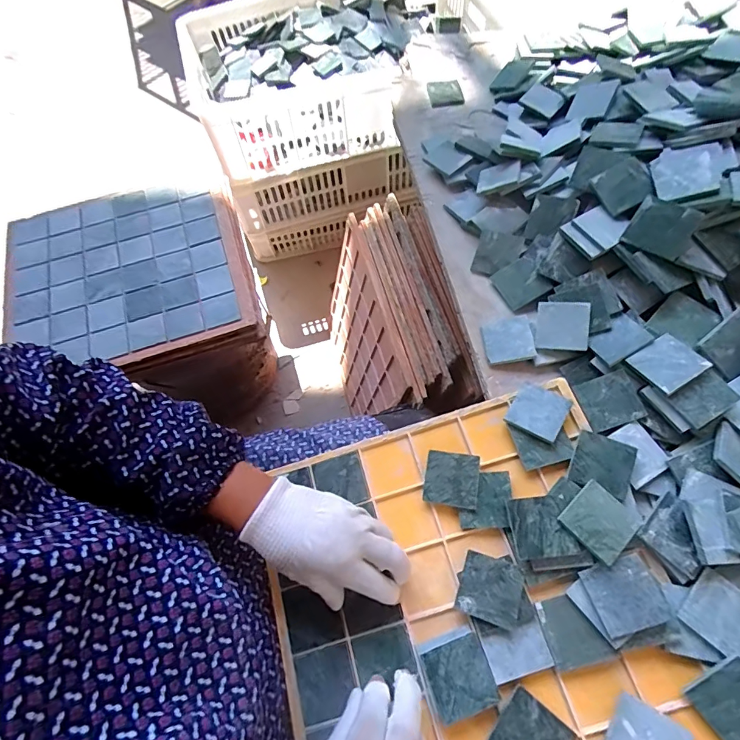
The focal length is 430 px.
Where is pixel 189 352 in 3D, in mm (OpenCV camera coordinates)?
(-244, -24, 583)

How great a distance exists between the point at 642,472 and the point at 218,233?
0.597 meters

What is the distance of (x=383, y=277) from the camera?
2.211 ft

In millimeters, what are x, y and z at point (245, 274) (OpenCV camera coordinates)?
(-178, -136, 616)

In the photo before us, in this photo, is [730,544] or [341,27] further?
[341,27]

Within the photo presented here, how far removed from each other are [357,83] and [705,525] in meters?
0.729

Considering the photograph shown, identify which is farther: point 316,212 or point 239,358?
point 316,212

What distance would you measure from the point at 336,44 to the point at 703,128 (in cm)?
60.8

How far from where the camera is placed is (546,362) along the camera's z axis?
17.62 inches

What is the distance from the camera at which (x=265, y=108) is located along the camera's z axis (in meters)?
0.699

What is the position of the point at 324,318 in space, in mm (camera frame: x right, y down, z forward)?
(-107, -121, 1014)

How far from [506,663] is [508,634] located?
0.020 m

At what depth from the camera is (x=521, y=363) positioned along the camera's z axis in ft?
1.487

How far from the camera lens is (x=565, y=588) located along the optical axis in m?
0.360

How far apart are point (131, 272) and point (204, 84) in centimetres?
36.7

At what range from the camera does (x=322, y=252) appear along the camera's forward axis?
3.404 ft

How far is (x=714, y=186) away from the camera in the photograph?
40.4 centimetres

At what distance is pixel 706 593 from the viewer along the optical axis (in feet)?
1.100

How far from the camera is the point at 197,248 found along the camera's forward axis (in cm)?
61.8

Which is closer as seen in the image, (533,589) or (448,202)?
(533,589)

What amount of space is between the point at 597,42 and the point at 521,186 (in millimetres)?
337

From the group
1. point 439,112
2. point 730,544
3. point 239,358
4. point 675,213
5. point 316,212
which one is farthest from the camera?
point 316,212

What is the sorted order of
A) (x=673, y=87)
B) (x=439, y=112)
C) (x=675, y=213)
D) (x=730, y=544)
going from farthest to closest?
(x=439, y=112)
(x=673, y=87)
(x=675, y=213)
(x=730, y=544)
